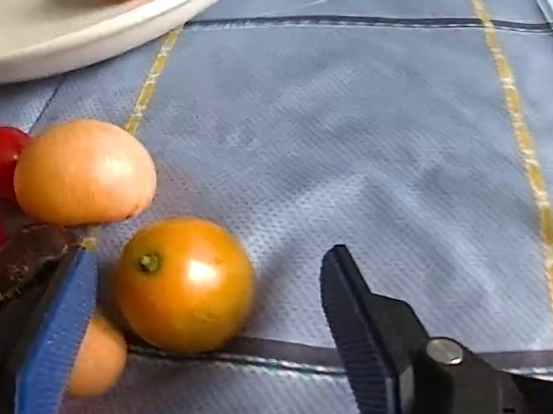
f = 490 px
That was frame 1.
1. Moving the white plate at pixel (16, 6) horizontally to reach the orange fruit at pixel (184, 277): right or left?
right
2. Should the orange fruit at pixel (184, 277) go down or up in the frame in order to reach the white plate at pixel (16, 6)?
up
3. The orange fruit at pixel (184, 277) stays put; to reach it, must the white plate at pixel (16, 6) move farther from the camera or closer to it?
closer
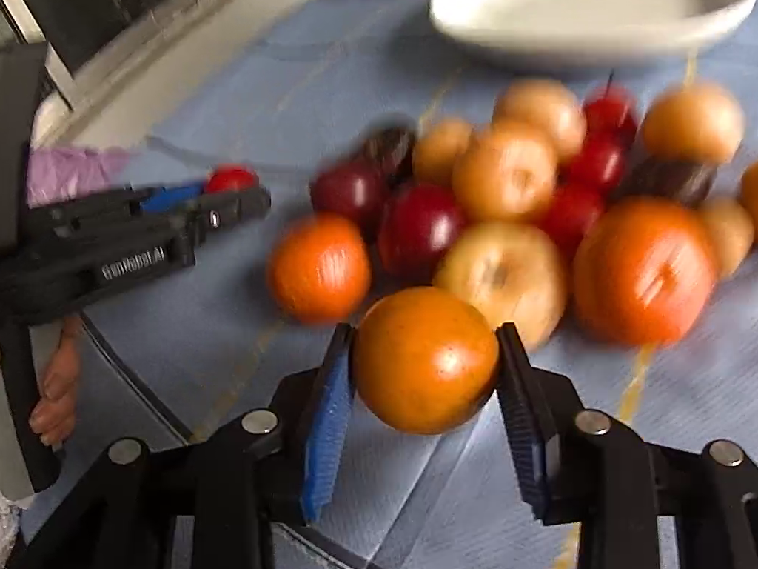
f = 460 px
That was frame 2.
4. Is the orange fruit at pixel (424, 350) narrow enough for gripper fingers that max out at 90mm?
yes
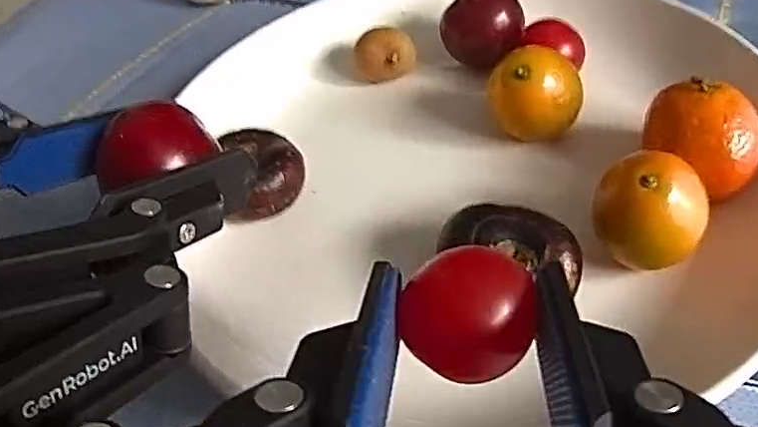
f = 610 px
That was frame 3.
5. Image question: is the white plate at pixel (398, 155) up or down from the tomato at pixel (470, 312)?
up
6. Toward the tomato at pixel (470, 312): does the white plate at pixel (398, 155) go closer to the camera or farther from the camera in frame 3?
closer
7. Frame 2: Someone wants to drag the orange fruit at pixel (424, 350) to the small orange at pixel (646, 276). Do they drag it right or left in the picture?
right
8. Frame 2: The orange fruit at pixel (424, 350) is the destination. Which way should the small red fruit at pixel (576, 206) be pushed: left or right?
left
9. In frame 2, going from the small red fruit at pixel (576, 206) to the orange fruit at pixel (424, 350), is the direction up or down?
down
